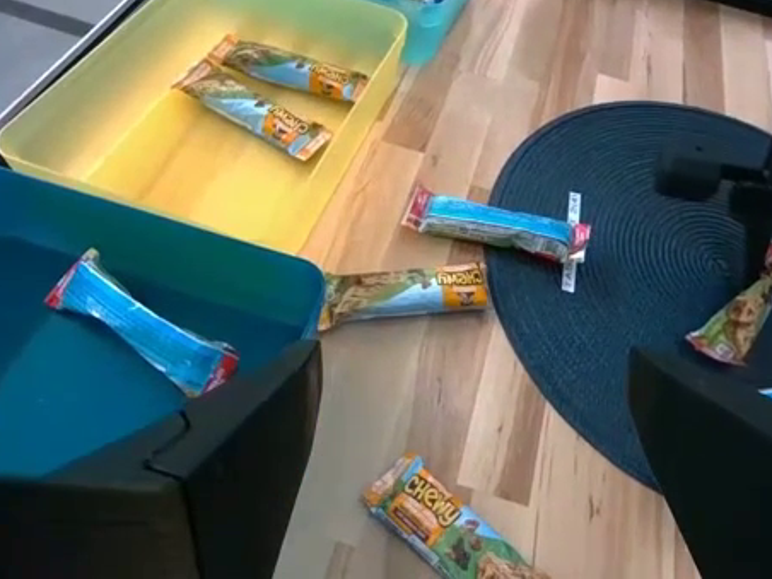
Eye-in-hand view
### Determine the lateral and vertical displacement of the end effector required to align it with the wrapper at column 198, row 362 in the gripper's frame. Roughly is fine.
15 centimetres to the left, 10 centimetres down

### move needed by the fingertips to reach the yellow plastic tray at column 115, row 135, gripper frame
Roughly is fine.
26 centimetres to the left, 1 centimetre up and 34 centimetres forward

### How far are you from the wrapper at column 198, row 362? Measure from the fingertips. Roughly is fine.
approx. 26 centimetres

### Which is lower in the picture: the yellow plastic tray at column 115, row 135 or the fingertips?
the fingertips

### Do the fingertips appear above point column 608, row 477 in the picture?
yes

